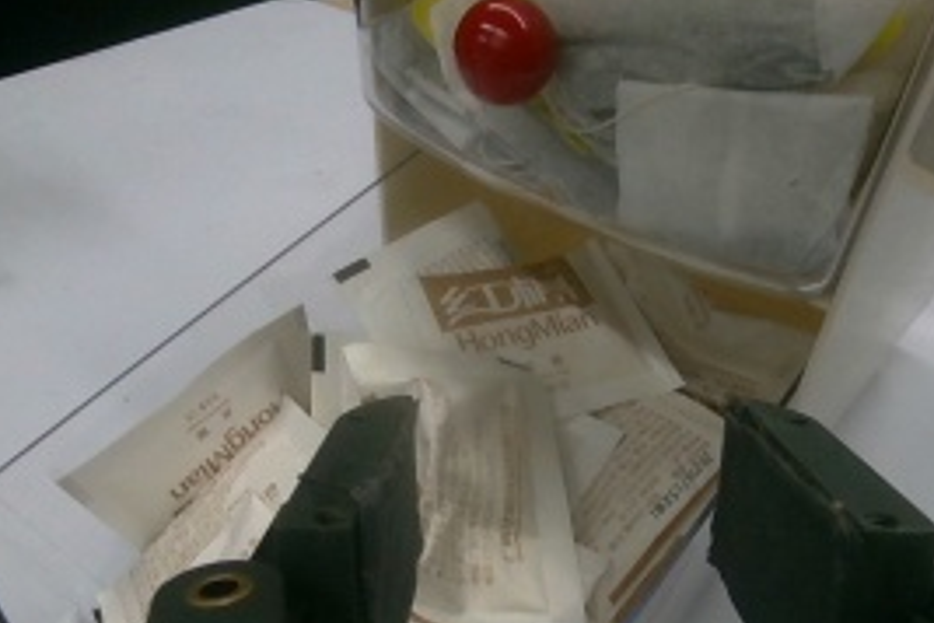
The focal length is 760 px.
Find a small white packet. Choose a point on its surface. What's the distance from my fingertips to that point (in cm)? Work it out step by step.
Where the fingertips would meet: at (559, 446), depth ≈ 11.2 cm
Small white packet: at (547, 316), depth ≈ 19.3 cm
Forward = object depth - fingertip depth = 19.3 - 11.2 = 8.1 cm
Right of the fingertips ≈ 0.3 cm
Down from the fingertips ≈ -2.8 cm
Distance = √(forward² + right² + down²) = √(8.1² + 0.3² + (-2.8)²) = 8.6 cm
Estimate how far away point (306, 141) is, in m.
0.384
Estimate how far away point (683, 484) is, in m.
0.170
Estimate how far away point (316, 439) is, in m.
0.174
